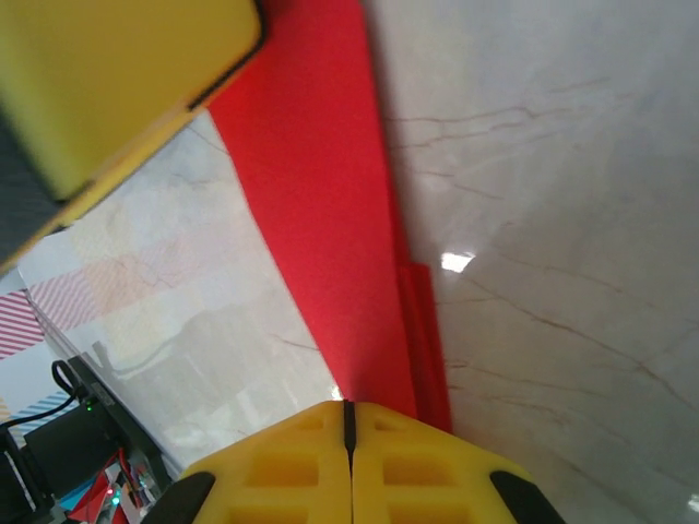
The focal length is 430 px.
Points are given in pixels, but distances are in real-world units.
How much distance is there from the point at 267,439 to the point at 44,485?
0.37 meters

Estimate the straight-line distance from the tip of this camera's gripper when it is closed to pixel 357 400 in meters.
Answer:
0.006

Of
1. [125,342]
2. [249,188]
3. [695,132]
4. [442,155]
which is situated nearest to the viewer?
[695,132]

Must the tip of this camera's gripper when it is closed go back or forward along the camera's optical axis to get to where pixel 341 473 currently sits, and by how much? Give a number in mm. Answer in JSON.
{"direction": "back", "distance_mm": 31}

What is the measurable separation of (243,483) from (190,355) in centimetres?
13.6

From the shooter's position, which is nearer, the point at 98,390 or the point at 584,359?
the point at 584,359

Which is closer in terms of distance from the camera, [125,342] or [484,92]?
[484,92]

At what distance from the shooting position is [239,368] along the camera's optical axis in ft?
0.50

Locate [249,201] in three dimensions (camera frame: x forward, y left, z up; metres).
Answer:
(0.101, 0.022, 0.015)

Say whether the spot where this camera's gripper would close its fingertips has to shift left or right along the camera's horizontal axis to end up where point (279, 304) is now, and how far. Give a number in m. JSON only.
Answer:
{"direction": "left", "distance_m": 0.019}

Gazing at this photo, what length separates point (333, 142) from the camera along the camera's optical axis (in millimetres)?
76

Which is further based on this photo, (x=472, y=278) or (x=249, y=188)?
(x=249, y=188)

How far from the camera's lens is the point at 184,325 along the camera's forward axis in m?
0.18

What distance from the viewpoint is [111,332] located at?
283 millimetres

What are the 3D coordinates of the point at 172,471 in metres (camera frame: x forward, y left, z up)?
(0.325, 0.132, -0.159)

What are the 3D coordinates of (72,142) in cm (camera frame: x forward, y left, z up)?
(4.8, 3.1, 1.4)

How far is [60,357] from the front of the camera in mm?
562

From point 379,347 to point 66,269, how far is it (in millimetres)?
309

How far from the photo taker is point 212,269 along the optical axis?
13.8cm

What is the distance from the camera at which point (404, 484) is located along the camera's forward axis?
0.228 feet

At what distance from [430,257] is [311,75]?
37 mm

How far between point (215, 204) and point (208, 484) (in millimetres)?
79

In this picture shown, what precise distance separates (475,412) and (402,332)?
0.02m

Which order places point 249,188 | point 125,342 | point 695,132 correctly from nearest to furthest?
point 695,132, point 249,188, point 125,342

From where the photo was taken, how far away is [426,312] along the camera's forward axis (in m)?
0.08

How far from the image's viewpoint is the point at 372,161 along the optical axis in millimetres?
72

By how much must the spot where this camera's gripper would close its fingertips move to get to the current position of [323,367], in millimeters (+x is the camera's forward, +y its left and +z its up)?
(20, 7, 8)
